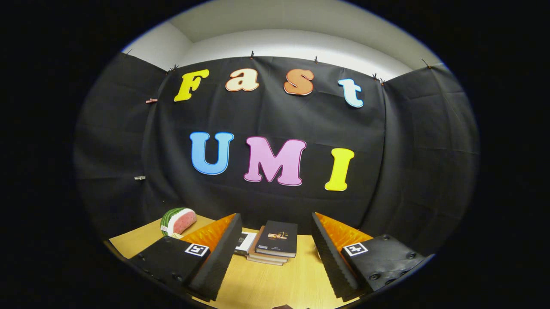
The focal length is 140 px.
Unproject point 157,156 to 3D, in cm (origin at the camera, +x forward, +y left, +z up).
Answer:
(87.4, 102.8, 4.0)

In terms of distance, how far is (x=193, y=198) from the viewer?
0.881m

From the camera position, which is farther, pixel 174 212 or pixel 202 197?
pixel 202 197

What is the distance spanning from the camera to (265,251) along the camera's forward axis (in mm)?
445

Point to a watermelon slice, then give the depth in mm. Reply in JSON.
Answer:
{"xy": [177, 220], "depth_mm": 535}

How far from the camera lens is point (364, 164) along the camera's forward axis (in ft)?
2.775

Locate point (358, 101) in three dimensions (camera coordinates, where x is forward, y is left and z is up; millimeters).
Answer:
(815, -572, 483)

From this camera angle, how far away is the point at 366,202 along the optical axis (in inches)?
33.88

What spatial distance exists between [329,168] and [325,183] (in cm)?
11.1

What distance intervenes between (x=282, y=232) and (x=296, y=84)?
3.290 feet

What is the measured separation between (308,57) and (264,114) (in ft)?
2.193

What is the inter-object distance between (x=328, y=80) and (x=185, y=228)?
142.1 centimetres

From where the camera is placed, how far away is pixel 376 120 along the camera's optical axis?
0.819 metres

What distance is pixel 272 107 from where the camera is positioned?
2.687ft

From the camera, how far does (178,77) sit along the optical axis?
817mm

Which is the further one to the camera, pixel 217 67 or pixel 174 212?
pixel 217 67

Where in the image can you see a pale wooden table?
(267, 283)

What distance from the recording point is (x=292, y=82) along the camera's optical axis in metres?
0.810
